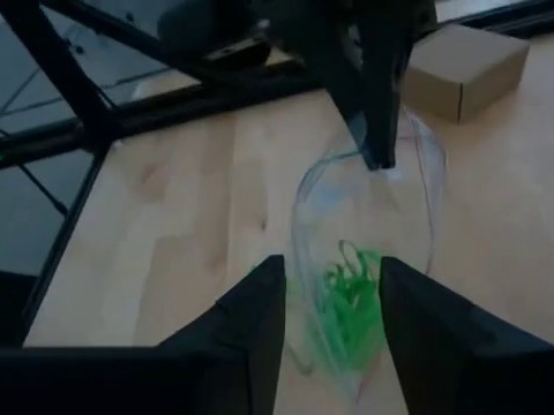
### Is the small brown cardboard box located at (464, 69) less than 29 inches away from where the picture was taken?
Yes.

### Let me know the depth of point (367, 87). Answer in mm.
~168 millimetres.

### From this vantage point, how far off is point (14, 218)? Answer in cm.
~51.9 centimetres.

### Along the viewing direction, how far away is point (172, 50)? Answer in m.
~0.191 metres.

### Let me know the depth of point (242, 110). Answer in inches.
~21.7 inches.

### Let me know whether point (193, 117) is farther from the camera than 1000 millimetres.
No.

